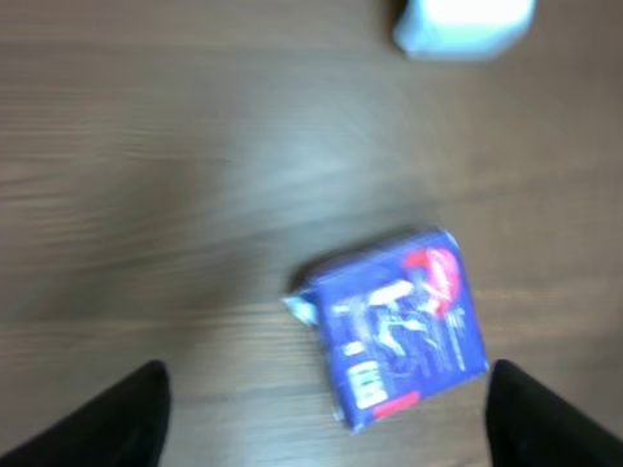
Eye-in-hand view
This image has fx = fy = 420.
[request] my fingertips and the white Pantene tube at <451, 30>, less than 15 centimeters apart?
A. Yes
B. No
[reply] B
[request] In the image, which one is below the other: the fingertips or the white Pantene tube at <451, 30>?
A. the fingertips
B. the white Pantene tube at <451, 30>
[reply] A
